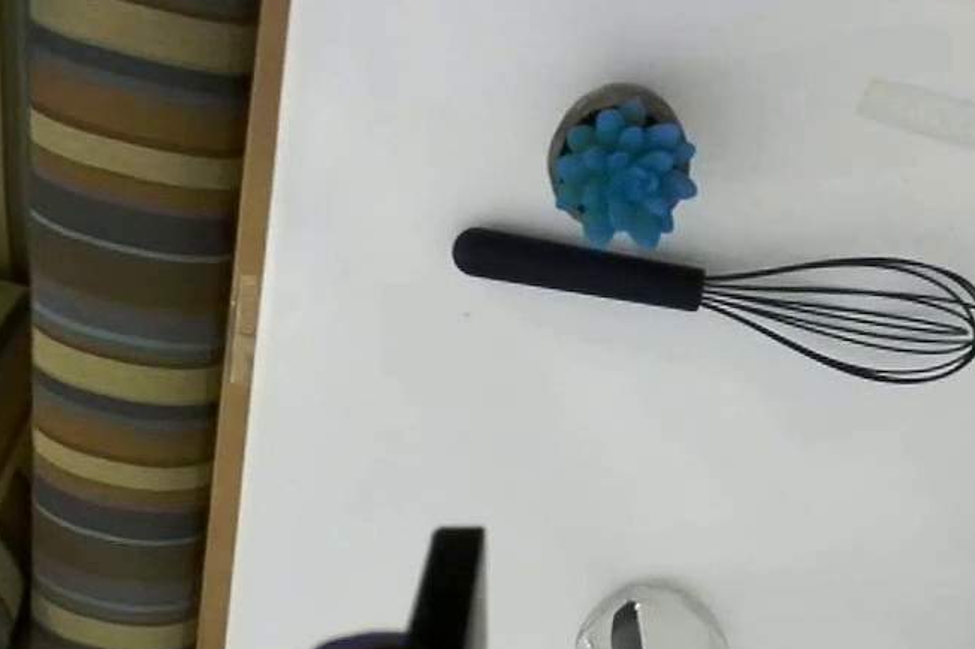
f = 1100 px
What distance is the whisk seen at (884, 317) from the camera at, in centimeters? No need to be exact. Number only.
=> 57
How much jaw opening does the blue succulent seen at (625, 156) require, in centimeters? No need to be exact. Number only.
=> 5
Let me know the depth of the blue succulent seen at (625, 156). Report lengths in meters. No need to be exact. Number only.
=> 0.46
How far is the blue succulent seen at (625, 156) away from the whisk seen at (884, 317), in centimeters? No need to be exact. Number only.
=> 18
